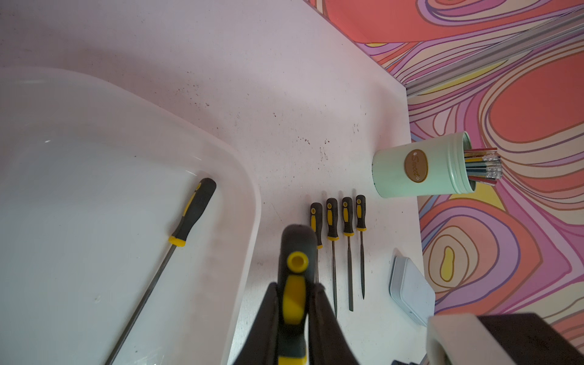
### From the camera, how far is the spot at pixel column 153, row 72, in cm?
Depth: 19.3 centimetres.

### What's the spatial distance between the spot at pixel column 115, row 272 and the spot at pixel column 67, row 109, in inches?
I get 4.5 inches.

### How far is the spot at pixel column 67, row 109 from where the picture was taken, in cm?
Roughly 12.9 centimetres from the viewpoint.

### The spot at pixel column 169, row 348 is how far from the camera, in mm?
I'd say 177 millimetres.

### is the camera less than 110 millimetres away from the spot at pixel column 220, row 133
no

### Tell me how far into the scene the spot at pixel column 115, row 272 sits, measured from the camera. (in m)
It's roughly 0.159 metres from the lens.

